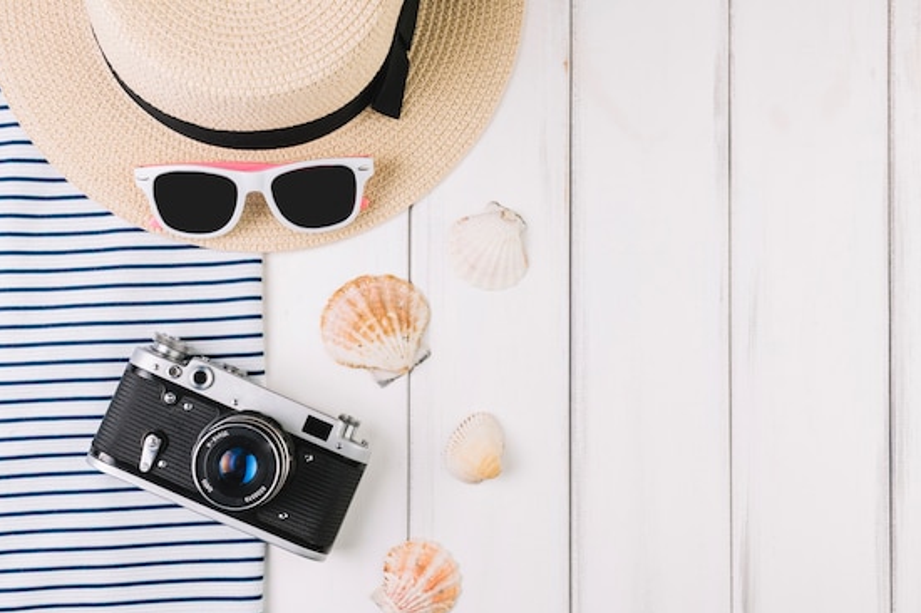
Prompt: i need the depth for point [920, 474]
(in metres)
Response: 0.947

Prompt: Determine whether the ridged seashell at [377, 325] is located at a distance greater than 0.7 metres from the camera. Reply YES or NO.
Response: YES.

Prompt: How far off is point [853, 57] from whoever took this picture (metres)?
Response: 0.935

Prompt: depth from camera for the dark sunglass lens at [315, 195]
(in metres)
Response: 0.852

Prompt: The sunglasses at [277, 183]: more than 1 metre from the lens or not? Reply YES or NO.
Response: NO.

